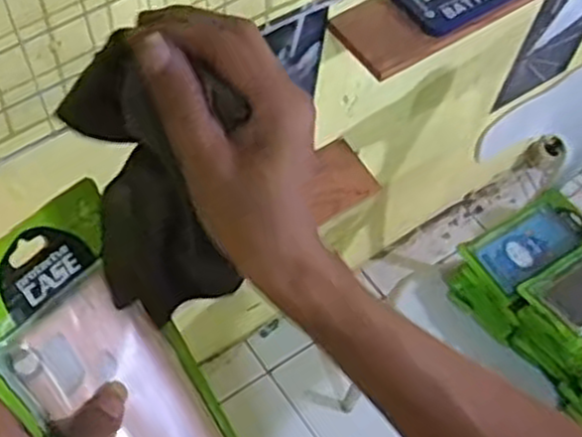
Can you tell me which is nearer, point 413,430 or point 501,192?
point 413,430

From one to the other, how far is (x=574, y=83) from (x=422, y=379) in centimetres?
85.8

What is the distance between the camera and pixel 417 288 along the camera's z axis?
1166mm

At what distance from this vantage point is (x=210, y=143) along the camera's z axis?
13.28 inches

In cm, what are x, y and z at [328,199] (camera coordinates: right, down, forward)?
(5.3, -2.7, 110.7)

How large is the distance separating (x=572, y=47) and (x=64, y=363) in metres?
1.347

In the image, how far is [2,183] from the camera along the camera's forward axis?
31.24 inches

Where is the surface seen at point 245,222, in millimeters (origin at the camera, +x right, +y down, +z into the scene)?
(-21, 2, 348)

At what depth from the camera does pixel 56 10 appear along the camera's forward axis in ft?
2.090

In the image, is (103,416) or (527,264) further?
(527,264)

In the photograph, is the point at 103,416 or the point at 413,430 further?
the point at 413,430

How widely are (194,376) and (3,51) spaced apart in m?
0.353

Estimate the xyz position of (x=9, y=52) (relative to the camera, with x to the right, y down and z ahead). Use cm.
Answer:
(-23.7, -14.0, 63.9)

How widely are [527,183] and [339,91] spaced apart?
2.955 ft

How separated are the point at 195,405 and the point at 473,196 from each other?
57.54 inches

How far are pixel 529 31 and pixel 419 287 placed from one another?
0.499 metres

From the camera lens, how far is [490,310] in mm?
1105

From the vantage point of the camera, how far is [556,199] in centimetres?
119.0

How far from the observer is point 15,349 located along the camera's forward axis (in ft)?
1.114

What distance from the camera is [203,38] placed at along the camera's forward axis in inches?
13.41

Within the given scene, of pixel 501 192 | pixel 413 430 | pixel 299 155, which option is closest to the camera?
pixel 299 155

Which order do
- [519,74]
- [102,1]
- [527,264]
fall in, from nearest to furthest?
1. [102,1]
2. [527,264]
3. [519,74]

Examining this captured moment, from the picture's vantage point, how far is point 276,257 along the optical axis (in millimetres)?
349
